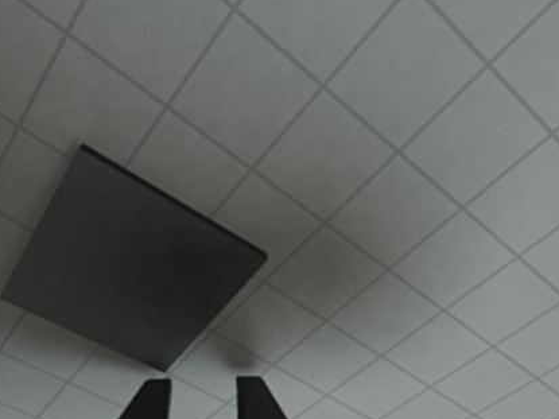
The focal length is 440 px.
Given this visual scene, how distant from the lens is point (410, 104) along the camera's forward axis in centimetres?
9.1

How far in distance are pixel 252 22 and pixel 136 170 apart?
3.7 centimetres

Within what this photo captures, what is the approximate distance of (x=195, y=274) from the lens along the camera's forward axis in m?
0.102

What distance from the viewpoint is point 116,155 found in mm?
89

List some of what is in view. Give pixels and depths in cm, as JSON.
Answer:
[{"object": "tile", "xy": [128, 263], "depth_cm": 9.9}]

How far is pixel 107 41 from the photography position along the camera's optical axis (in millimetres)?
79

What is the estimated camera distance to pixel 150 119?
87 millimetres

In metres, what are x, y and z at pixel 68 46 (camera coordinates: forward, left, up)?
(0.079, 0.039, 0.030)

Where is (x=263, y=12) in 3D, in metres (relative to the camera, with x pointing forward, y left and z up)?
(0.080, 0.003, 0.034)

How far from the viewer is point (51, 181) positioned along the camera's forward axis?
0.091 m

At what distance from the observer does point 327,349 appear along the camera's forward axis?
4.82 inches

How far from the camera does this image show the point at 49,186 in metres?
0.091
